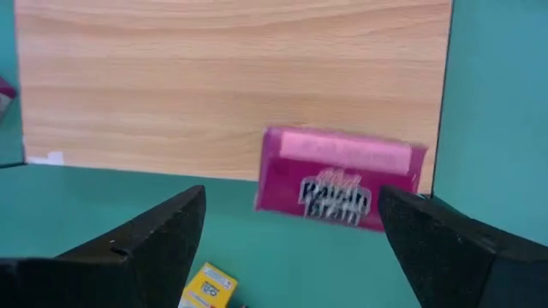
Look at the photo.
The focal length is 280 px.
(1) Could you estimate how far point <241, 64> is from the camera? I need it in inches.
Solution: That's 9.8 inches.
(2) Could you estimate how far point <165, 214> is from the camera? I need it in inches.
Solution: That's 3.1 inches.
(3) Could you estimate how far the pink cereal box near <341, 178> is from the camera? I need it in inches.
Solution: That's 4.9 inches.
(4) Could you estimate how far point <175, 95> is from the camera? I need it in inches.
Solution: That's 10.4 inches.
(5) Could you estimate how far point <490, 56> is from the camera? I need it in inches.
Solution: That's 9.9 inches.
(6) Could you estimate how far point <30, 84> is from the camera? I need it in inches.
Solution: That's 11.3 inches.
